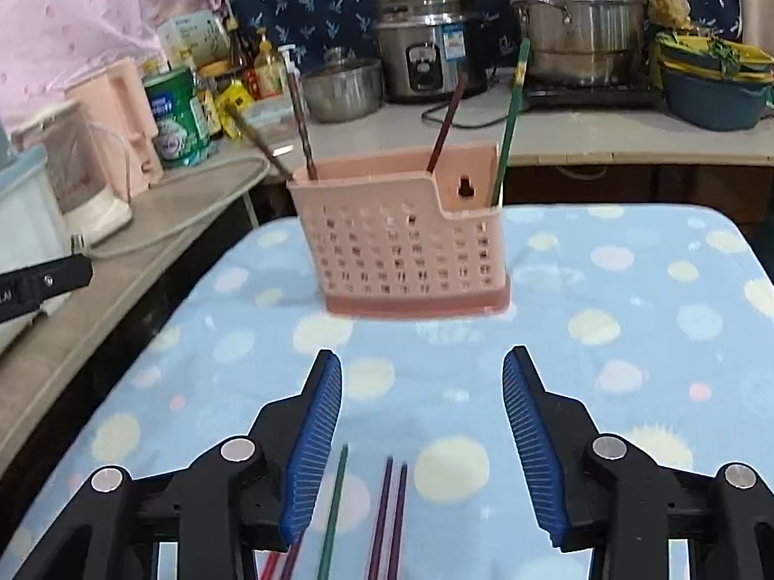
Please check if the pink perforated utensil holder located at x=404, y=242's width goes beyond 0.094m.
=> Yes
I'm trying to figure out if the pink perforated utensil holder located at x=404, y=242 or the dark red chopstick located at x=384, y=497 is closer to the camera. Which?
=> dark red chopstick
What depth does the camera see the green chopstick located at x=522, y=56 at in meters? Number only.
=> 0.357
